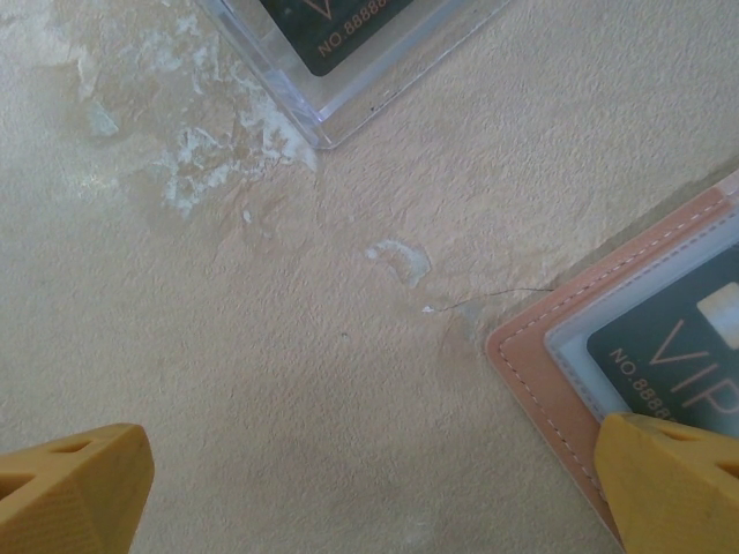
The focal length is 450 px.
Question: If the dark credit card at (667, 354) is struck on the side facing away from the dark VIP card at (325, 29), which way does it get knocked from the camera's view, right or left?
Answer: left

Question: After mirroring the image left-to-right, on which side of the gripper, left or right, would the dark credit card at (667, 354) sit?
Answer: left

